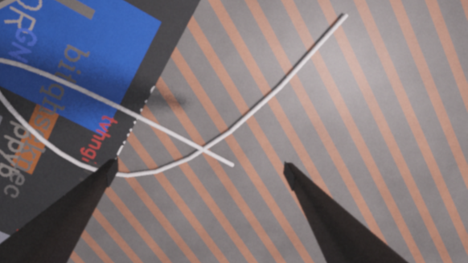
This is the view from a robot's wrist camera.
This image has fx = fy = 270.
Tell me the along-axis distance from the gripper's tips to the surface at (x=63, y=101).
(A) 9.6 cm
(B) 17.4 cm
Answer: (A) 9.6 cm
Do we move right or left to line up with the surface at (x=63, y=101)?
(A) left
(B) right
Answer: (A) left
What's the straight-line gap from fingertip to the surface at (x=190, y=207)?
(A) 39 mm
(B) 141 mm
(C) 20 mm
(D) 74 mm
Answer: (B) 141 mm
